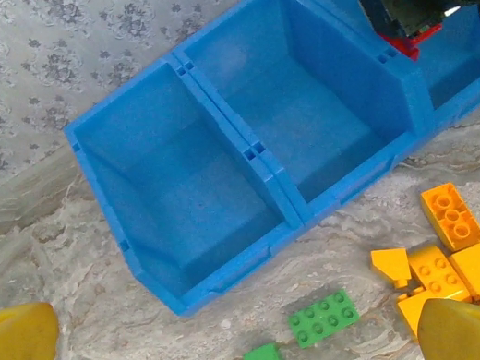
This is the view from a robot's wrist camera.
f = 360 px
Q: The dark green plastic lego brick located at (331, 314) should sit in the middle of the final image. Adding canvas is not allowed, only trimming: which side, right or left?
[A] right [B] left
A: B
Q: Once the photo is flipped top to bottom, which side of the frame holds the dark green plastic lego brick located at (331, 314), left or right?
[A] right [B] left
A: A
